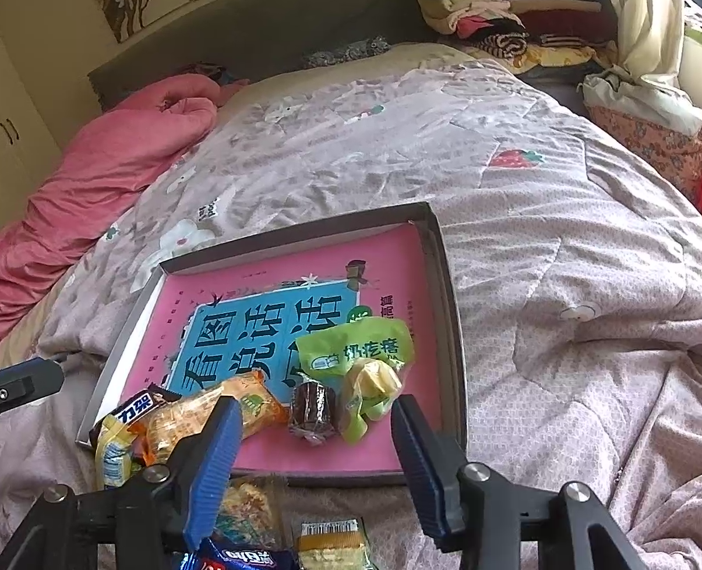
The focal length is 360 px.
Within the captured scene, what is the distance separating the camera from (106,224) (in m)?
0.655

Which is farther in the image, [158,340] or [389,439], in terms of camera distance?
[158,340]

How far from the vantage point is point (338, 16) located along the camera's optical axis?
149.3 cm

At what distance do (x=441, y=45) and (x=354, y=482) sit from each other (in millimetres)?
1647

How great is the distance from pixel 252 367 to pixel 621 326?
27.7 cm

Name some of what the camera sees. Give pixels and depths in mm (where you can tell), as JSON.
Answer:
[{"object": "small cake pack", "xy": [329, 544], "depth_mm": 147}, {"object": "pink blanket", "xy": [90, 183], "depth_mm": 617}, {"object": "small dark wrapped cake", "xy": [315, 404], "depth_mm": 200}, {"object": "orange cracker pack", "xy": [212, 410]}, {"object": "shallow grey box", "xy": [451, 311], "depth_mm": 228}]

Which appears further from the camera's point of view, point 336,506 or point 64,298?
point 64,298

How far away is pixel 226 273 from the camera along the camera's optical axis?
35.8 cm

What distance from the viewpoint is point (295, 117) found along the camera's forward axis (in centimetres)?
75.4

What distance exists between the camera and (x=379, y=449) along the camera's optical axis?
0.630 feet

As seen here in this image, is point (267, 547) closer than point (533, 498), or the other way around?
point (533, 498)

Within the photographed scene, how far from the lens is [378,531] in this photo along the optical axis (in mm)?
161

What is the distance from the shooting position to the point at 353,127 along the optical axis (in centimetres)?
62.1

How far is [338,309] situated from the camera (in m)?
0.281

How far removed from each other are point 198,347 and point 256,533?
0.184 m

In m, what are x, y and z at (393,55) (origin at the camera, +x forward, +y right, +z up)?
(1.296, 0.201, 0.982)

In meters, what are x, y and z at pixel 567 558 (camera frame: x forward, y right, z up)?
(0.047, 0.047, -0.054)

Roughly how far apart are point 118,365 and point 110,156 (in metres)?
0.611
